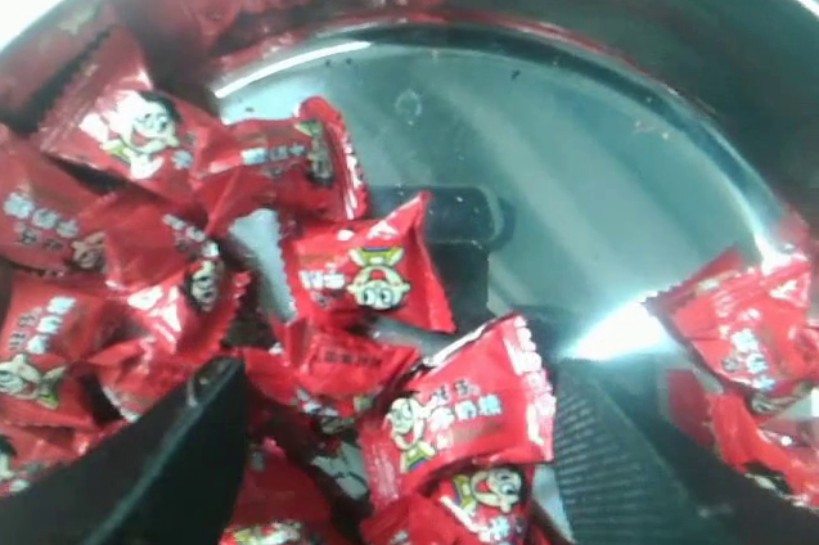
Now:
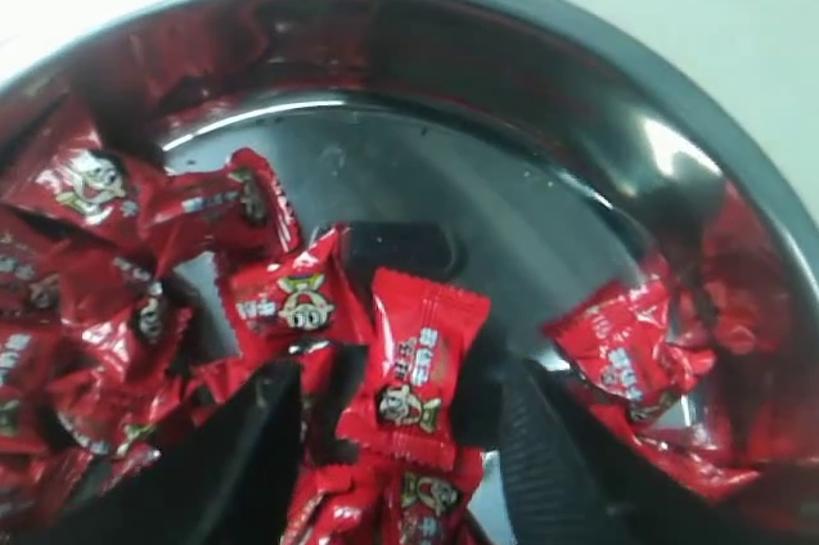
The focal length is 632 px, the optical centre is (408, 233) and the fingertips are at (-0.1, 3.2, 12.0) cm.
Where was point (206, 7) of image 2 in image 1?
out of view
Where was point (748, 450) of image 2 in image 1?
out of view
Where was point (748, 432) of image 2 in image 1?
out of view
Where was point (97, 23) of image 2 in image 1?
out of view
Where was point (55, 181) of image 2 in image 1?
[101, 127]
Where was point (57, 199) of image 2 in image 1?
[103, 148]
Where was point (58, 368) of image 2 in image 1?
[104, 336]
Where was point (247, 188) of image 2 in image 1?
[315, 142]
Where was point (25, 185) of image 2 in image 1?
[67, 131]
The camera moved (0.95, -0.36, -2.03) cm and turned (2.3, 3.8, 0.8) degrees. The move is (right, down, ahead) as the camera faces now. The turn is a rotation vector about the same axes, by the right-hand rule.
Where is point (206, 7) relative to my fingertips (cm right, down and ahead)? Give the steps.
Same point in image 1: out of view, so can't triangulate
Depth by eye ≈ 13.5 cm
Right of the camera = (x - centre x) * depth / focal length = (206 - 408) * 13.5 / 632 = -4.3 cm
Down from the camera = (y - centre y) * depth / focal length = (7 - 233) * 13.5 / 632 = -4.8 cm
From the fingertips = (right, down, depth) - fingertips = (-4.3, -4.8, 13.5) - (-0.1, 3.2, 12.0) = (-4.2, -8.0, 1.5) cm
If I closed now, would that point be between the fingertips? no
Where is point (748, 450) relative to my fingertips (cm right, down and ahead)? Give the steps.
Same point in image 1: out of view, so can't triangulate
Depth by eye ≈ 15.2 cm
Right of the camera = (x - centre x) * depth / focal length = (748 - 408) * 15.2 / 632 = 8.2 cm
Down from the camera = (y - centre y) * depth / focal length = (450 - 233) * 15.2 / 632 = 5.2 cm
From the fingertips = (right, down, depth) - fingertips = (8.2, 5.2, 15.2) - (-0.1, 3.2, 12.0) = (8.3, 2.0, 3.2) cm
If I closed now, would that point be between the fingertips? no
